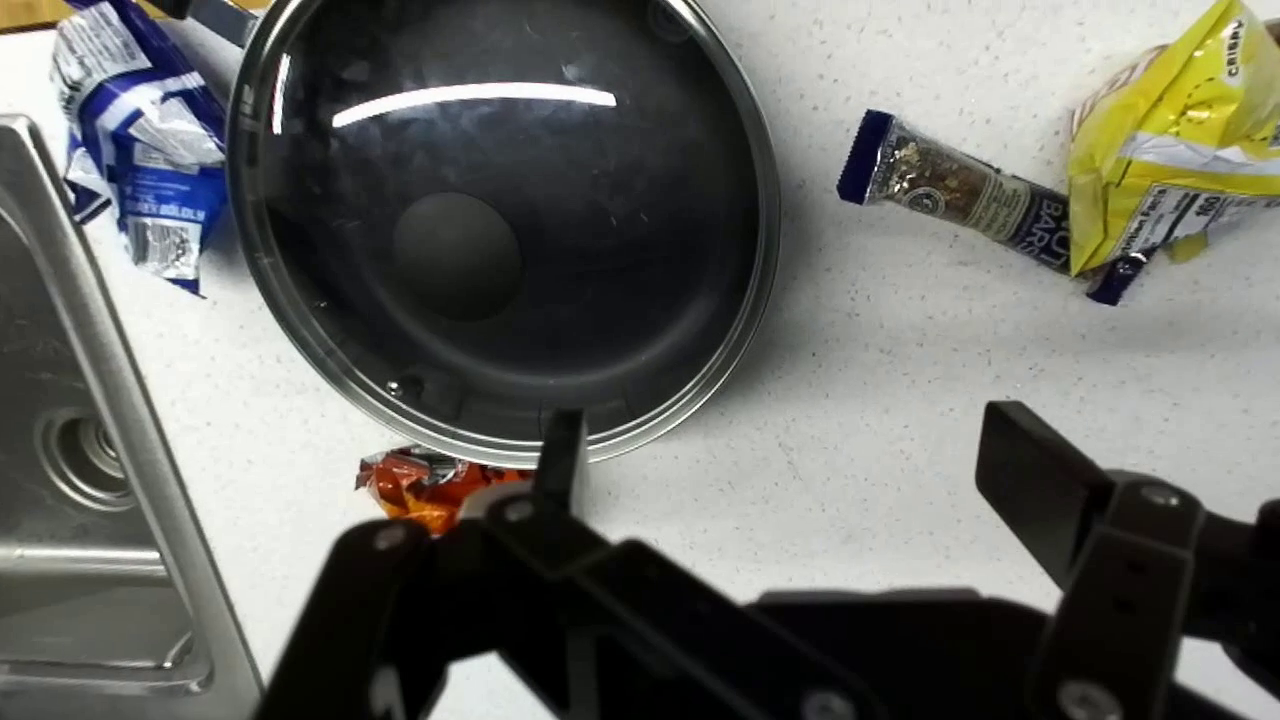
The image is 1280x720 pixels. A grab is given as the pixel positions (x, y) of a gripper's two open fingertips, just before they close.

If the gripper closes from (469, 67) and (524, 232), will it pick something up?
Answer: No

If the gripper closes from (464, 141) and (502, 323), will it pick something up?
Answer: Yes

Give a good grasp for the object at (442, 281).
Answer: [[412, 171], [541, 300]]

